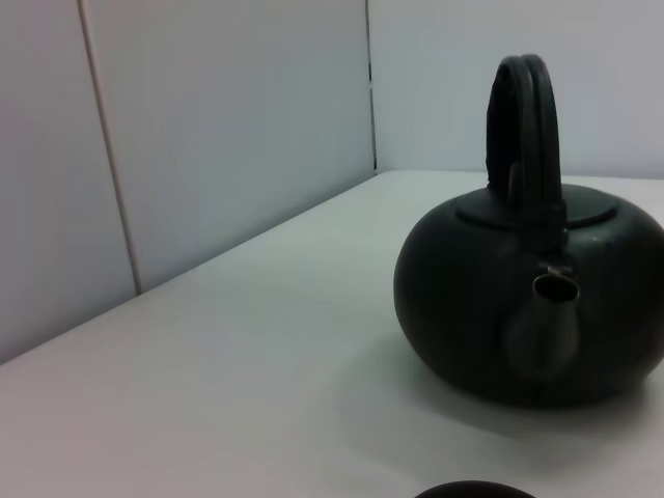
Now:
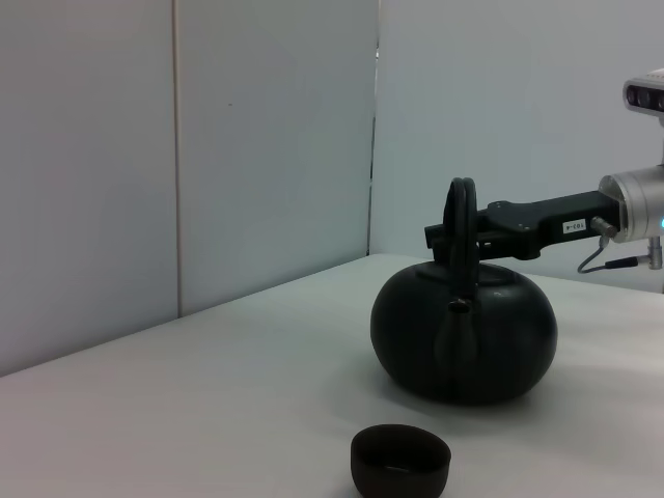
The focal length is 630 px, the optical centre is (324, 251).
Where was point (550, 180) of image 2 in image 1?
[601, 54]
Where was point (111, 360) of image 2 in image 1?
[36, 375]
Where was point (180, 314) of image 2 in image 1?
[138, 290]
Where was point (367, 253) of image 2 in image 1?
[375, 171]
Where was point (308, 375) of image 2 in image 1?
[311, 372]
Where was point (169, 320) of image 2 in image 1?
[121, 301]
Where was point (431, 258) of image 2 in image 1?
[452, 171]
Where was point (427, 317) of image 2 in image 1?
[486, 289]
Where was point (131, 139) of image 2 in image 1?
[18, 56]
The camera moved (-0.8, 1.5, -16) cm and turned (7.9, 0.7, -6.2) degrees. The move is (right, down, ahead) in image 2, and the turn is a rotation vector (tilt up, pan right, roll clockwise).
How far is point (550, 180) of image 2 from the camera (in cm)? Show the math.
Match in image 1: (601, 54)
Lens distortion: small
Without the rotation = (601, 54) rotated by (-7.9, -0.7, 6.2) degrees = (598, 176)
Shift in x = 598 − 550 = 48 px
Pixels from centre = 598 − 324 = 274 px
Depth = (focal length × move right − pixels from centre × move ahead) ÷ shift = (630 × (-0.8) − 274 × (-16)) ÷ 48 = (-504 − (-4384)) ÷ 48 = 3880 ÷ 48 = 80.8 cm
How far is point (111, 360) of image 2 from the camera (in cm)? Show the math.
Match in image 1: (36, 375)
Lens distortion: small
Without the rotation = (36, 375) rotated by (-7.9, -0.7, 6.2) degrees = (0, 435)
Shift in x = 0 − 111 = -111 px
Pixels from centre = 0 − 324 = -324 px
Depth = (focal length × move right − pixels from centre × move ahead) ÷ shift = (630 × (-0.8) − (-324) × (-16)) ÷ (-111) = (-504 − 5184) ÷ (-111) = -5688 ÷ (-111) = 51.2 cm
